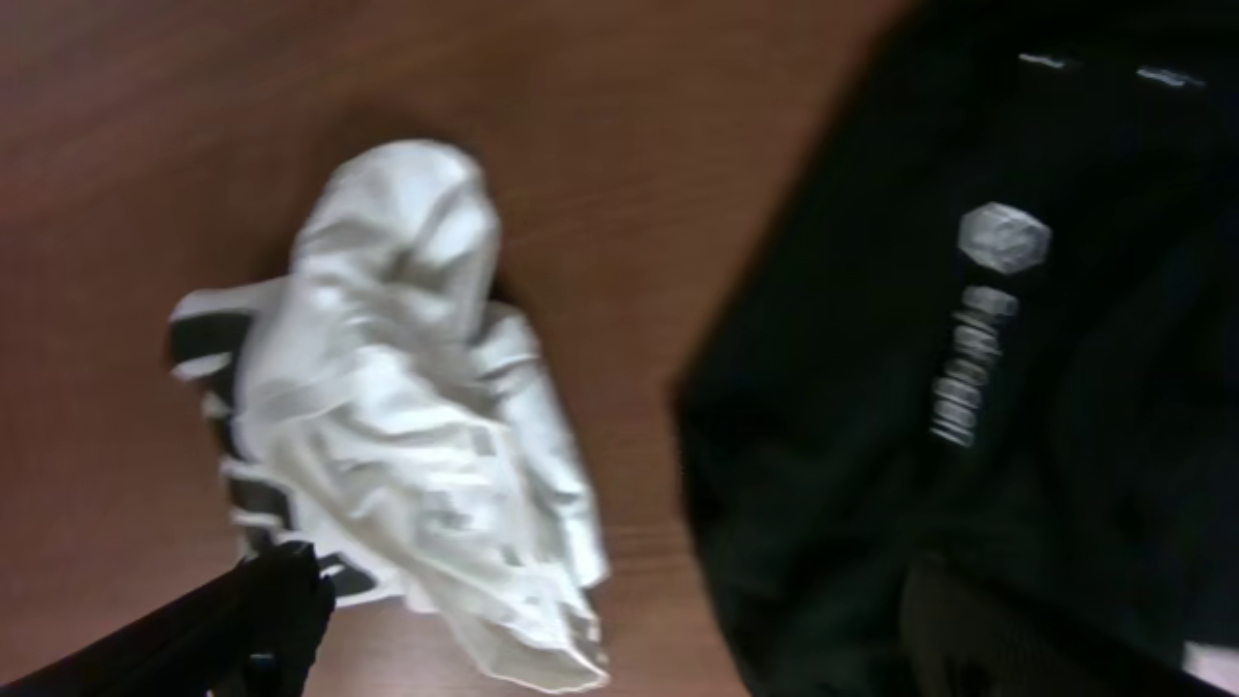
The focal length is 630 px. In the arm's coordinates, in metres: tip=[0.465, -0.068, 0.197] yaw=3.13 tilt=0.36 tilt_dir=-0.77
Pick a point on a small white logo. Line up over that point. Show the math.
Small white logo: pixel (1003, 235)
Going straight down, the gripper lands at: (734, 347)
Error right in the picture ≈ 0.101 m
Error up in the picture ≈ 0.050 m
Picture right, in the arm's axes = (cos(yaw), sin(yaw)) = (cos(3.13), sin(3.13)) = (-1.000, 0.012)
Picture up, in the arm's axes = (-sin(yaw), cos(yaw)) = (-0.012, -1.000)
Move = error right × picture right + error up × picture up = 0.101 × (-1.000, 0.012) + 0.050 × (-0.012, -1.000) = (-0.102, -0.049) m
Target = tip + move = (0.465, -0.068) + (-0.102, -0.049) = (0.363, -0.117) m
Length of the move = √((-0.102)² + (-0.049)²) = 0.113 m
Lined up already (within 0.02 m)? 0.113 ≥ 0.02, so no
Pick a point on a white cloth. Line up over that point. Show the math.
White cloth: pixel (390, 417)
Going straight down, the gripper lands at: (734, 347)
Error right in the picture ≈ -0.133 m
Error up in the picture ≈ -0.025 m
Picture right, in the arm's axes = (cos(yaw), sin(yaw)) = (cos(3.13), sin(3.13)) = (-1.000, 0.012)
Picture up, in the arm's axes = (-sin(yaw), cos(yaw)) = (-0.012, -1.000)
Move = error right × picture right + error up × picture up = -0.133 × (-1.000, 0.012) + (-0.025) × (-0.012, -1.000) = (0.133, 0.023) m
Target = tip + move = (0.465, -0.068) + (0.133, 0.023) = (0.598, -0.045) m
Length of the move = √(0.133² + 0.023²) = 0.135 m
Lined up already (within 0.02 m)? 0.135 ≥ 0.02, so no
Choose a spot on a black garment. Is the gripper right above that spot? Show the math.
Black garment: pixel (1042, 107)
Going straight down, the gripper lands at: (734, 347)
Error right in the picture ≈ 0.108 m
Error up in the picture ≈ 0.096 m
Picture right, in the arm's axes = (cos(yaw), sin(yaw)) = (cos(3.13), sin(3.13)) = (-1.000, 0.012)
Picture up, in the arm's axes = (-sin(yaw), cos(yaw)) = (-0.012, -1.000)
Move = error right × picture right + error up × picture up = 0.108 × (-1.000, 0.012) + 0.096 × (-0.012, -1.000) = (-0.109, -0.095) m
Target = tip + move = (0.465, -0.068) + (-0.109, -0.095) = (0.356, -0.163) m
Length of the move = √((-0.109)² + (-0.095)²) = 0.145 m
Lined up (within 0.02 m)? 0.145 ≥ 0.02, so no
